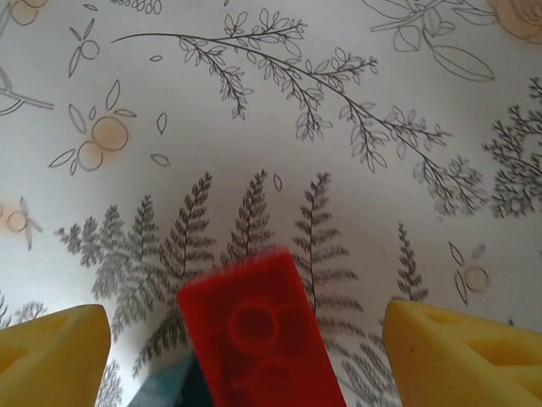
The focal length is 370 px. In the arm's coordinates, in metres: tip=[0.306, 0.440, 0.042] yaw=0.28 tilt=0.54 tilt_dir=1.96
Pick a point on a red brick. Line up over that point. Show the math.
Red brick: at (253, 327)
Going straight down, the gripper lands at: (247, 318)
Error right in the image ≈ 0.001 m
Error up in the image ≈ -0.002 m
Image right, in the arm's axes = (cos(yaw), sin(yaw)) = (cos(0.28), sin(0.28)) = (0.961, 0.276)
Image up, in the arm's axes = (-sin(yaw), cos(yaw)) = (-0.276, 0.961)
Move = error right × image right + error up × image up = 0.001 × (0.961, 0.276) + (-0.002) × (-0.276, 0.961) = (0.002, -0.002) m
New position = tip + move = (0.306, 0.440) + (0.002, -0.002) = (0.308, 0.438) m
Length of the move = √(0.002² + (-0.002)²) = 0.003 m
Already lined up (within 0.02 m)? 0.003 < 0.02, so yes
